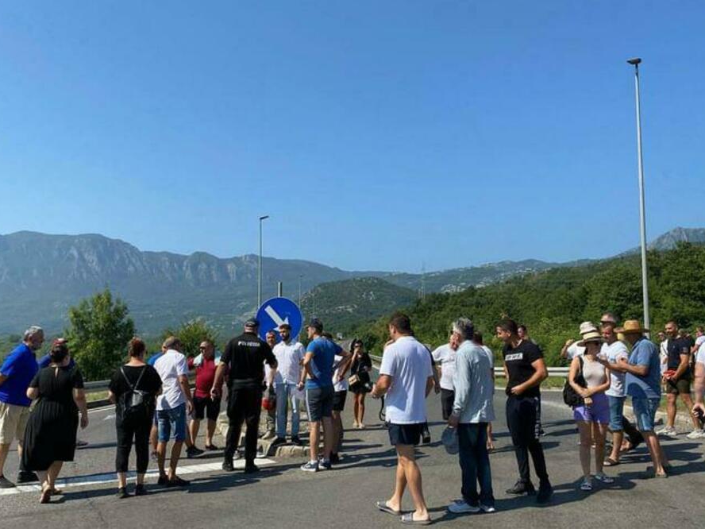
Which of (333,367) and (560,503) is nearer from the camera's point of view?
(560,503)

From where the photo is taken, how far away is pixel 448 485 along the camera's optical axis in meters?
7.35

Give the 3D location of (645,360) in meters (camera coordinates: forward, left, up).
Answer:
(7.94, -3.77, -1.23)

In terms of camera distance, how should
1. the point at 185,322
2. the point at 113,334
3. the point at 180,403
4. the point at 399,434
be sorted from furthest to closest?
1. the point at 185,322
2. the point at 113,334
3. the point at 180,403
4. the point at 399,434

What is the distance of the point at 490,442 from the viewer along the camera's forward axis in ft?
32.3

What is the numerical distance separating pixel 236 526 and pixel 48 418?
269cm

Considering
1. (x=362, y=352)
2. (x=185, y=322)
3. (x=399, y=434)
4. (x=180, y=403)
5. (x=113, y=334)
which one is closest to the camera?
(x=399, y=434)

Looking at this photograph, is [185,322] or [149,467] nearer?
[149,467]

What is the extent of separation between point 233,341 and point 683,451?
676 centimetres

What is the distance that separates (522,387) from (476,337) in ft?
7.55

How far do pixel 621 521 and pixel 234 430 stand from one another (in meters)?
4.99

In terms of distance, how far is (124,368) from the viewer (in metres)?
7.39

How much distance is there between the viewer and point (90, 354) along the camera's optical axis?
52.2m

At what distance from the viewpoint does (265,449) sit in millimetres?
9842

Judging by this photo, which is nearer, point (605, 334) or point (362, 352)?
point (605, 334)

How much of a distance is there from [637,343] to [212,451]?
6.74m

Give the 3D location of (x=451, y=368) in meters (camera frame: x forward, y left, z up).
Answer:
(10.04, -1.60, -1.68)

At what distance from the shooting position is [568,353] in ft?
38.6

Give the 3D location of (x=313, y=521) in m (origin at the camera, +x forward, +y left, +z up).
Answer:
(5.98, 0.38, -2.47)

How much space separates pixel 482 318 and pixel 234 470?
6993cm

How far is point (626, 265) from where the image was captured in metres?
74.0

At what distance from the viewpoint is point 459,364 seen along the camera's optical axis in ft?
20.5

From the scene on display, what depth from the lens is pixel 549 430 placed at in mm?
11553
